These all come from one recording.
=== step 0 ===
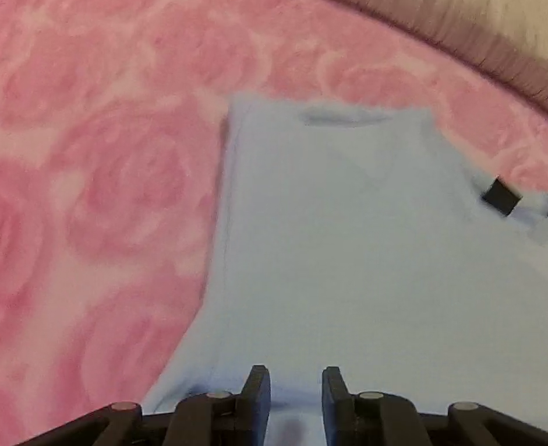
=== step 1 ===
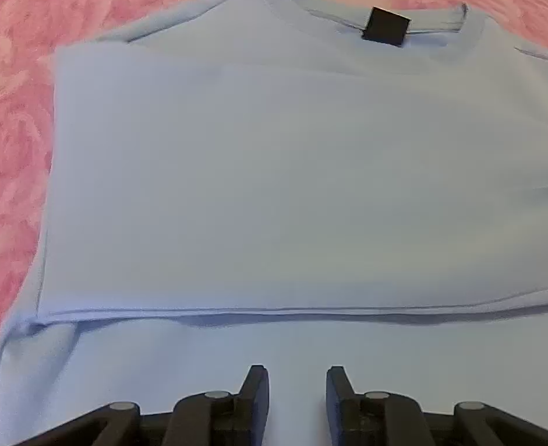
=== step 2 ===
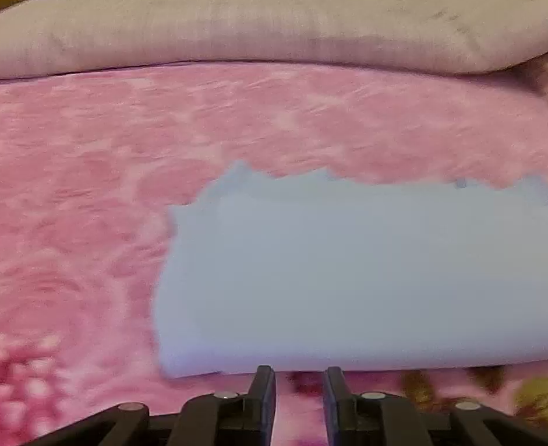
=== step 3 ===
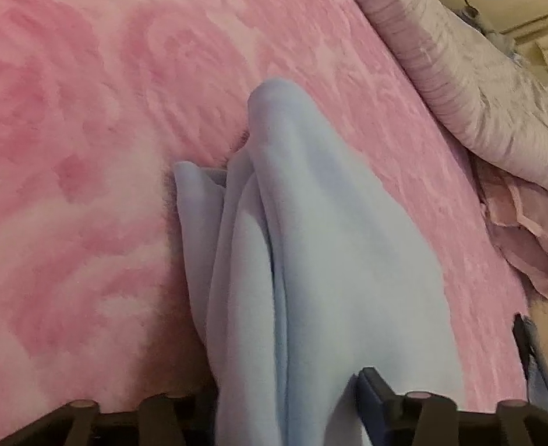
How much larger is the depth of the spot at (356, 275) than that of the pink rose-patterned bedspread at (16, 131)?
About 3.6 cm.
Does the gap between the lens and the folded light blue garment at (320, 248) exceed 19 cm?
No.
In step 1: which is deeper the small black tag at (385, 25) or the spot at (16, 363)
The small black tag at (385, 25).
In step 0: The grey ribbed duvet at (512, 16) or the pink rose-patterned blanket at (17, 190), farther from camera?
The grey ribbed duvet.
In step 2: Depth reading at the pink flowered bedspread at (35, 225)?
About 41.7 cm.
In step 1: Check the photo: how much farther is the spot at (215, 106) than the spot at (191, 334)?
About 6.8 cm.
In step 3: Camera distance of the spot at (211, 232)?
About 15.3 cm.
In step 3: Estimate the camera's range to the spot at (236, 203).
About 14.3 cm.
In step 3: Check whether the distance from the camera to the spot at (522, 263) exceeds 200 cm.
No.
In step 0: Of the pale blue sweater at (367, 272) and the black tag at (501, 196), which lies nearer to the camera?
The pale blue sweater.
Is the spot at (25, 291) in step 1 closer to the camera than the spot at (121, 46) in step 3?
No.
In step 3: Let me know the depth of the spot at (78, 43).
About 15.1 cm.
